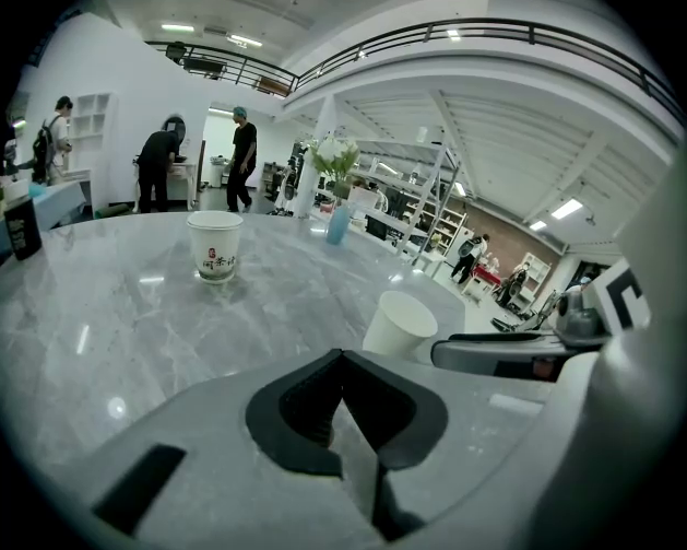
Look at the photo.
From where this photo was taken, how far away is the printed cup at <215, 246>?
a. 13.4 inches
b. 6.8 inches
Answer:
b
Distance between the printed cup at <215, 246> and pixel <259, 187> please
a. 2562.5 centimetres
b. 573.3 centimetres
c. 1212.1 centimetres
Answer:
b
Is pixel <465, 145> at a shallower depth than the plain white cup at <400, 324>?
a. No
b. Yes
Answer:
a
